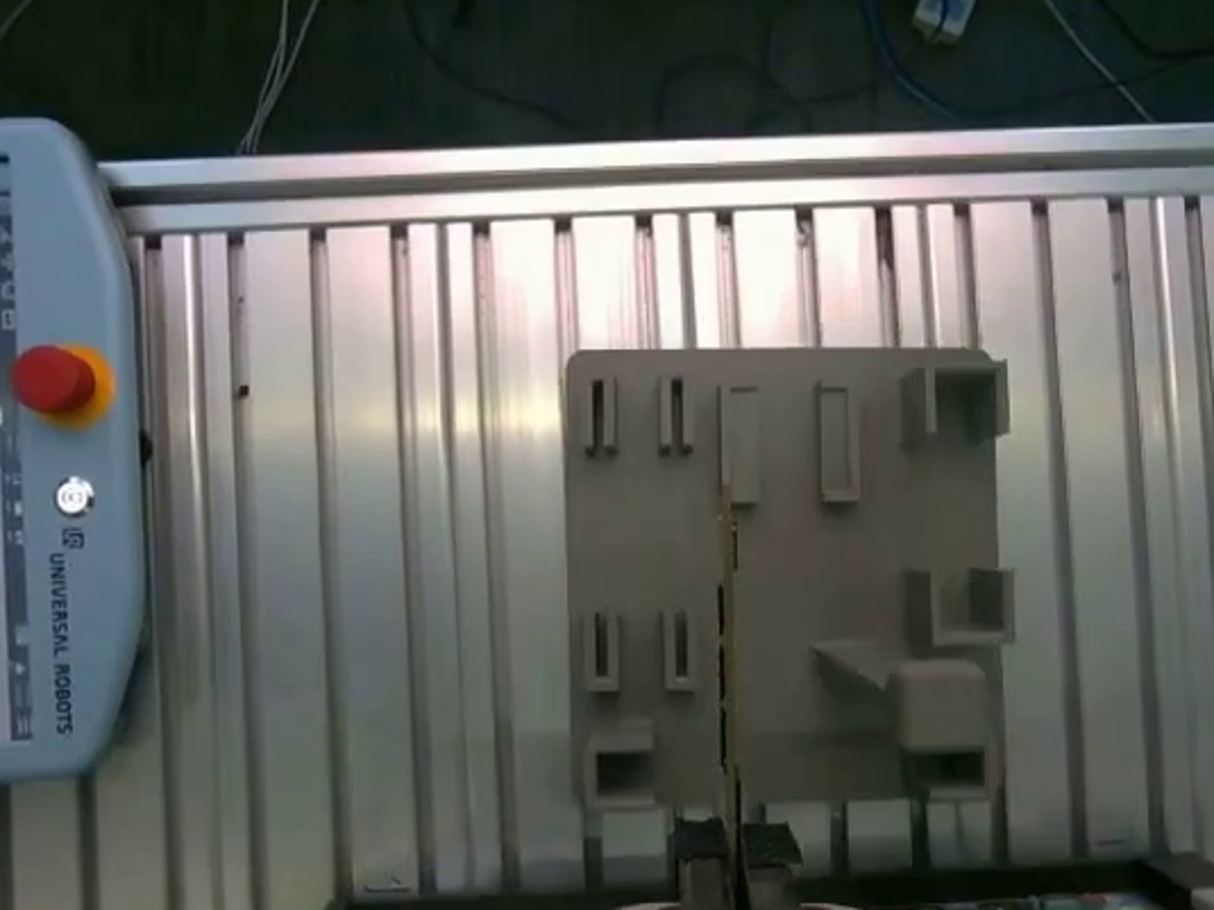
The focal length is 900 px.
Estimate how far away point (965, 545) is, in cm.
43.2
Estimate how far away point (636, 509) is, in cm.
42.7
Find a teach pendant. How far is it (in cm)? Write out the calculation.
Pixel: (19, 436)
Opposite edges: (48, 121), (48, 777)
Size in the image = 777 - 121 = 656 px
Real size ≈ 29.1 cm
Depth = focal length × real size / size in the image = 900 × 29.1 / 656 = 39.9 cm
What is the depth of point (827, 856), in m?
0.431
